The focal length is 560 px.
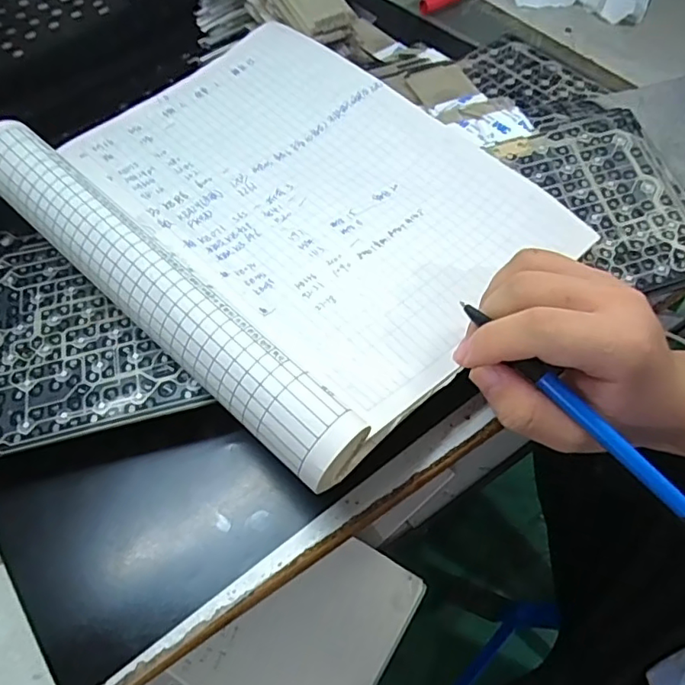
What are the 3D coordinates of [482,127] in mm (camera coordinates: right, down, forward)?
(91, -140, 370)

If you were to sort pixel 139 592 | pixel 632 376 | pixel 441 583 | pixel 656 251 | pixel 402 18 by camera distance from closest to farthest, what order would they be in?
pixel 632 376
pixel 139 592
pixel 656 251
pixel 402 18
pixel 441 583

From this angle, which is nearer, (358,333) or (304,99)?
(358,333)

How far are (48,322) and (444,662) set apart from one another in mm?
917

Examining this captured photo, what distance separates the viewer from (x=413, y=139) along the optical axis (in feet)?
1.193

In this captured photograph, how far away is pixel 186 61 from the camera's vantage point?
1.573ft

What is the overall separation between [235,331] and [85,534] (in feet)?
0.434

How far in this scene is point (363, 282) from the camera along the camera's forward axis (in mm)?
305

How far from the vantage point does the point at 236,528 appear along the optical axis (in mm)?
275

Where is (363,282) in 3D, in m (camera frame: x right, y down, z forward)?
(0.011, -0.032, 0.305)

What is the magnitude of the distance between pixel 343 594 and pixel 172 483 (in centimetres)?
20.0

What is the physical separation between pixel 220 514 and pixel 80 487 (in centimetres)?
7.8

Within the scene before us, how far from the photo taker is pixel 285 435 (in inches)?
9.33

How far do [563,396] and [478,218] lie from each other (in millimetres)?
129

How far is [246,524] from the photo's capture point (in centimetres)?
27.4

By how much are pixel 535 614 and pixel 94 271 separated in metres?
0.840

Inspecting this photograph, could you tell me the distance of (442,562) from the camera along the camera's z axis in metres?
1.048

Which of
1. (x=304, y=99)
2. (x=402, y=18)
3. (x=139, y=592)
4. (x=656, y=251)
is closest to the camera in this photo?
(x=139, y=592)

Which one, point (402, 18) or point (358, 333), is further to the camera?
point (402, 18)

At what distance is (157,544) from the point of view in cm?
27.5

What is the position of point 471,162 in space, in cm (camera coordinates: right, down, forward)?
(8.0, -11.0, 35.1)

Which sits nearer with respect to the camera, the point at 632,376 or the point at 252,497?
the point at 632,376

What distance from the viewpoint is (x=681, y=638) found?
427 millimetres
